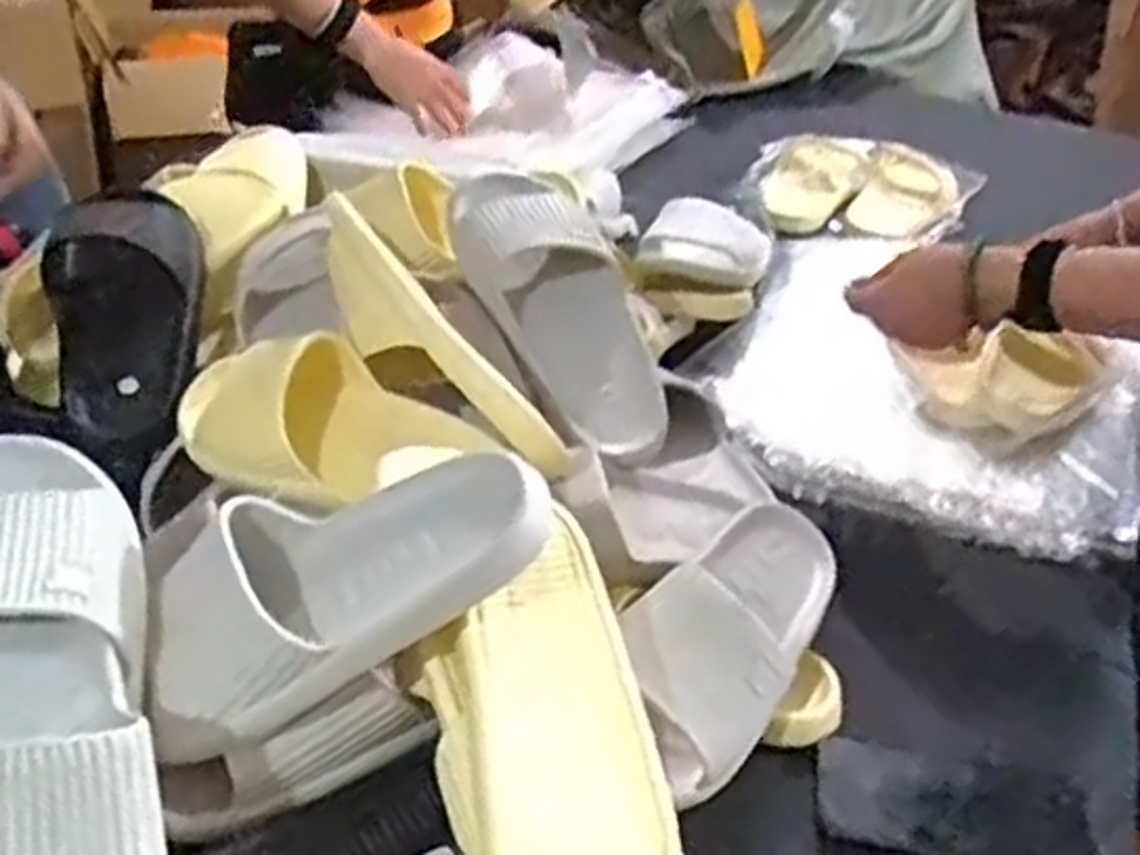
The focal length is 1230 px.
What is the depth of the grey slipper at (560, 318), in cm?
94.6
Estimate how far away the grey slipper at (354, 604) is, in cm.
62.6
